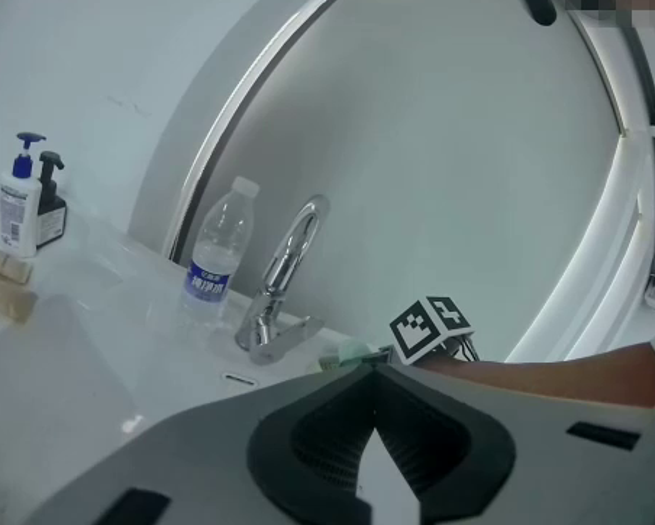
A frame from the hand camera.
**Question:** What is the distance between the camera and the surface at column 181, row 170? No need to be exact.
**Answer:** 0.42m

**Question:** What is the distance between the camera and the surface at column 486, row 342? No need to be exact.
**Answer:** 0.83m

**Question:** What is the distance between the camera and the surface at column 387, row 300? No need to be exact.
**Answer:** 0.67m

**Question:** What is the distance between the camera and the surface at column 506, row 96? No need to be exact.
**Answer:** 0.45m

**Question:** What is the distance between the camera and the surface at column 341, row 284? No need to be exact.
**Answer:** 0.63m

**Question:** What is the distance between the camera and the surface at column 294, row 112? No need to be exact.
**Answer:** 0.46m

